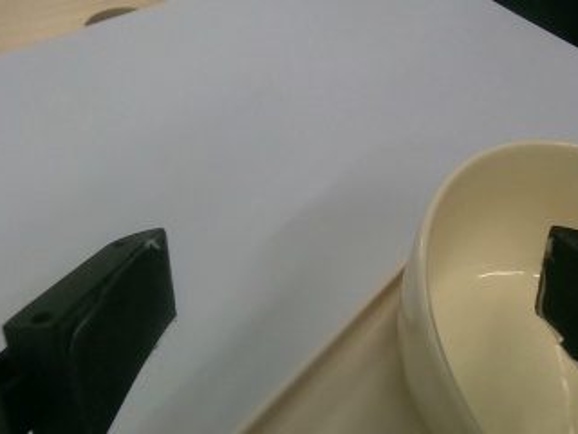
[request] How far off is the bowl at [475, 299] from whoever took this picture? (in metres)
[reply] About 0.160 m from the camera.
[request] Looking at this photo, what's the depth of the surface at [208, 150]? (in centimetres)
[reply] About 19.2 cm.
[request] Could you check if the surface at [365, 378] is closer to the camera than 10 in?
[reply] yes
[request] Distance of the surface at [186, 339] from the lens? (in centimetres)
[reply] Its depth is about 14.5 cm.
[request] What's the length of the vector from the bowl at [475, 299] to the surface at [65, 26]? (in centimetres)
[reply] ~29.1 cm
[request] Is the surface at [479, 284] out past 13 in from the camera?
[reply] no
